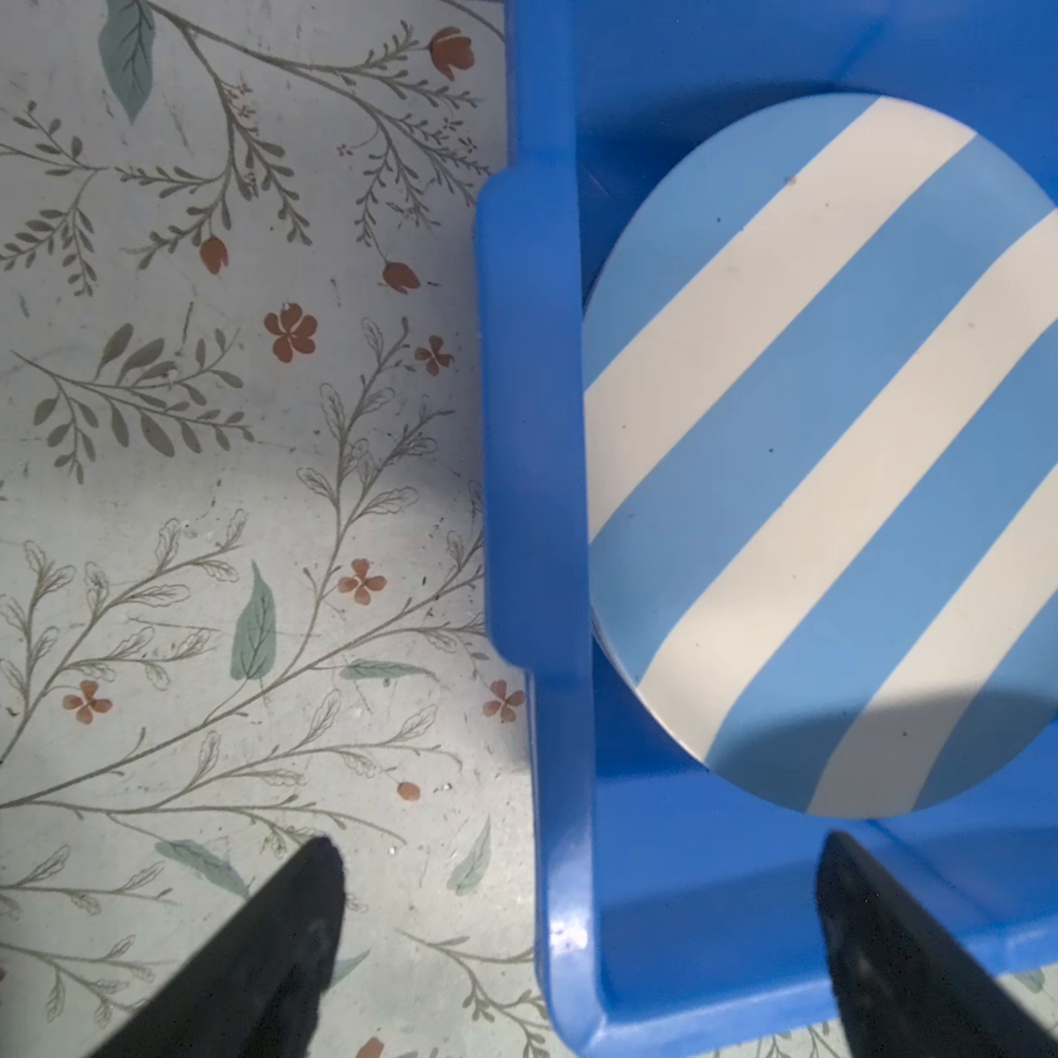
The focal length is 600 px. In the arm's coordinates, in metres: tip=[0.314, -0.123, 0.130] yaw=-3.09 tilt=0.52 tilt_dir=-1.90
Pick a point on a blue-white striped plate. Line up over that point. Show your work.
Blue-white striped plate: at (865, 431)
Going straight down, the gripper lands at: (545, 811)
Error right in the picture ~ 0.111 m
Error up in the picture ~ 0.081 m
Picture right, in the arm's axes = (cos(yaw), sin(yaw)) = (cos(-3.09), sin(-3.09)) = (-0.999, -0.052)
Picture up, in the arm's axes = (-sin(yaw), cos(yaw)) = (0.052, -0.999)
Move = error right * picture right + error up * picture up = 0.111 * (-0.999, -0.052) + 0.081 * (0.052, -0.999) = (-0.107, -0.087) m
New position = tip + move = (0.314, -0.123) + (-0.107, -0.087) = (0.207, -0.210) m
Length of the move = sqrt((-0.107)**2 + (-0.087)**2) = 0.138 m
Already lined up (within 0.02 m)? 0.138 >= 0.02, so no
